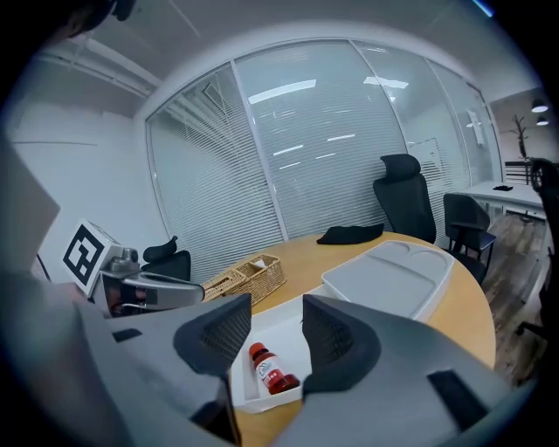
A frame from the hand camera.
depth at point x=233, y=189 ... 877 millimetres
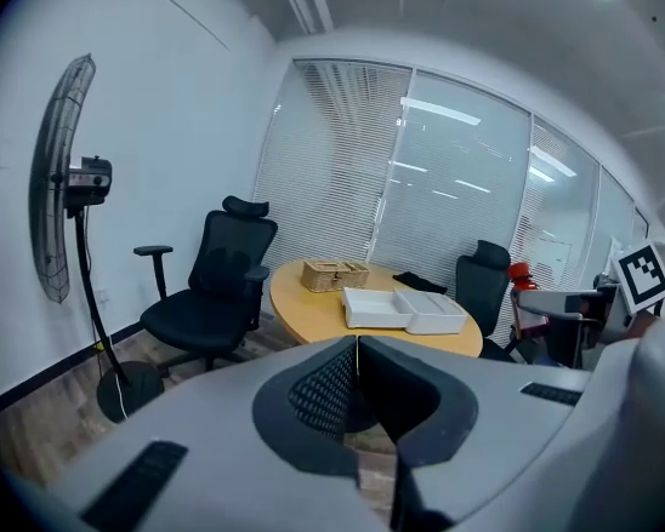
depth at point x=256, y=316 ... 956 millimetres
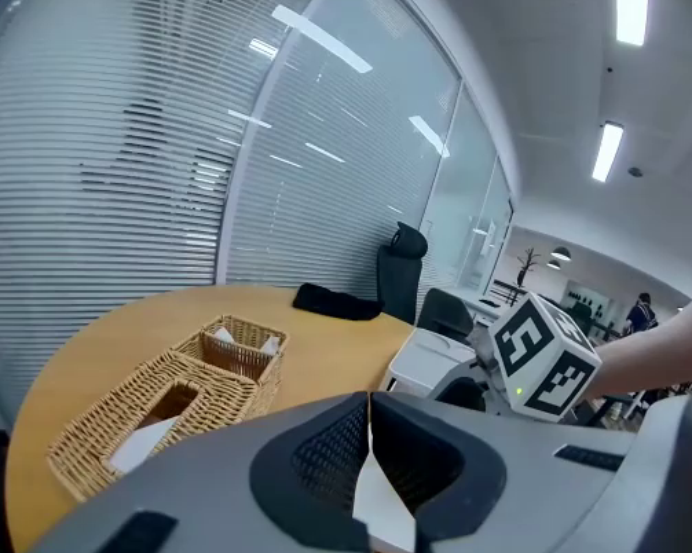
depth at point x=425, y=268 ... 1530 millimetres
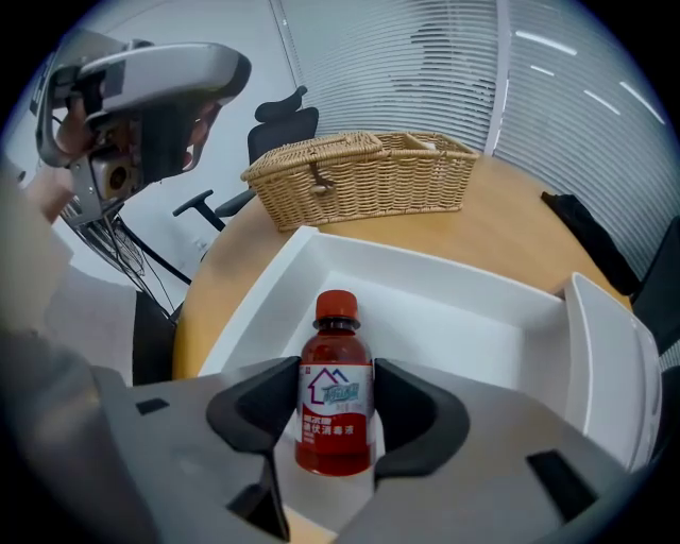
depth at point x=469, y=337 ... 107 millimetres
